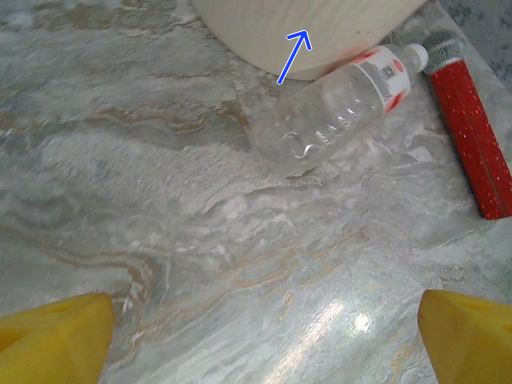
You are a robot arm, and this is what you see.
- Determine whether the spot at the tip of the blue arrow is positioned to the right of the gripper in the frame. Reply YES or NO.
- YES
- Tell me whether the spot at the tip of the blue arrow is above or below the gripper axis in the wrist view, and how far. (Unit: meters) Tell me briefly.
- Should be 0.080 meters up.
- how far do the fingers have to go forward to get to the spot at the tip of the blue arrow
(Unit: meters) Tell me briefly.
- About 0.218 meters.
